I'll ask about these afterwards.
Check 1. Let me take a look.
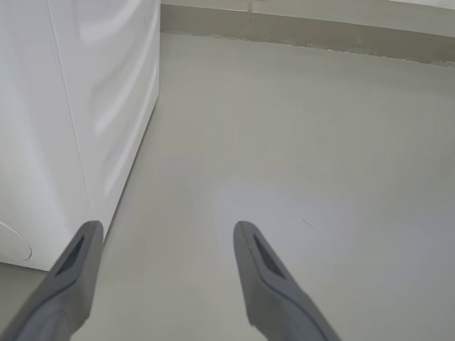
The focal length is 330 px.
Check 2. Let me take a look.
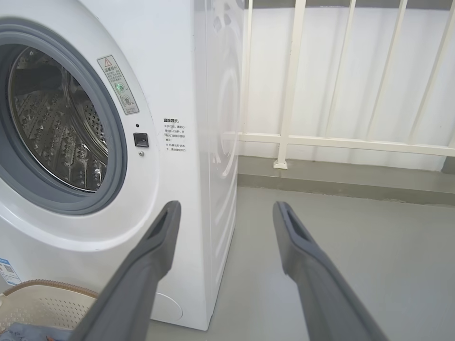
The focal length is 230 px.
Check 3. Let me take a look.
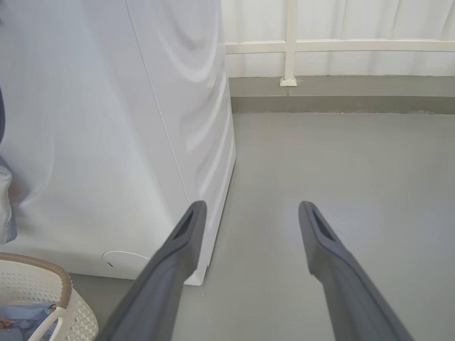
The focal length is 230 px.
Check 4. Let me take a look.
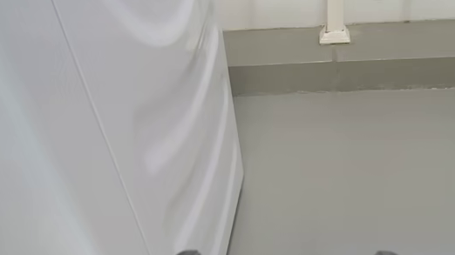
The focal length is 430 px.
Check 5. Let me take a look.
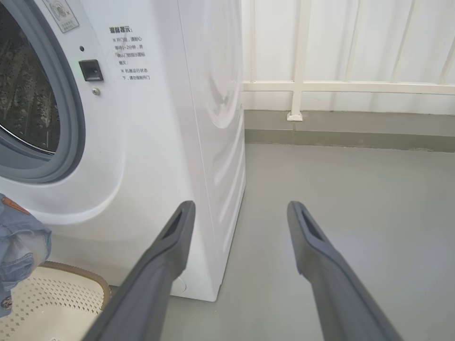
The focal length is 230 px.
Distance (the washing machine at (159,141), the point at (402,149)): 0.992 meters
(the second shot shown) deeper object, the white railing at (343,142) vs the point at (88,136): the white railing at (343,142)
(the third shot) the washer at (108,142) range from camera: 0.220 meters
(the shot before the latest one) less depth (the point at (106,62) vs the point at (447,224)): the point at (106,62)
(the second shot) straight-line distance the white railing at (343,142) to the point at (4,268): 1.229 meters
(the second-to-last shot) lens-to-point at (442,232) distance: 0.542 meters
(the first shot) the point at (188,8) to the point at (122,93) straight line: 0.528 meters
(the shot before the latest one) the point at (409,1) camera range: 1.004 meters
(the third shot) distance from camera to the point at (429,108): 0.786 meters
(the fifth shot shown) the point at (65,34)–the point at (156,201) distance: 0.206 meters
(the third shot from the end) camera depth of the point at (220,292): 0.413 meters
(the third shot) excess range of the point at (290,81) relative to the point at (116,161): 0.667 meters
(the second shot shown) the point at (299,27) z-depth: 0.870 meters
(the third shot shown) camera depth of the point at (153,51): 0.228 meters
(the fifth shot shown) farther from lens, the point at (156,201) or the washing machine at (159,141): the point at (156,201)
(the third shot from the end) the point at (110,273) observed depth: 0.424 meters
